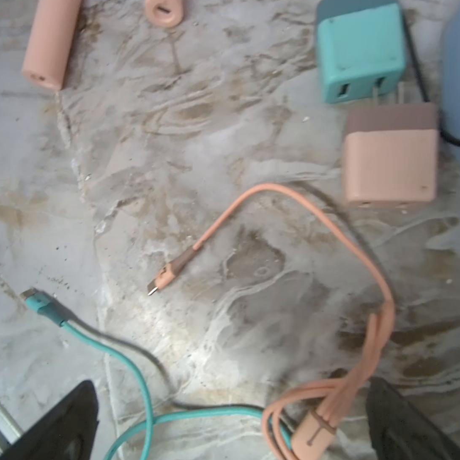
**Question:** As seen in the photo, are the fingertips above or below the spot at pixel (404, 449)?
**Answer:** above

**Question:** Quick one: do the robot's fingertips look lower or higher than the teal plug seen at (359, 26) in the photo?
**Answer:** lower

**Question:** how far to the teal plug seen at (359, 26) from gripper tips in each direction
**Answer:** right by 6.3cm; up by 11.1cm; forward by 11.4cm

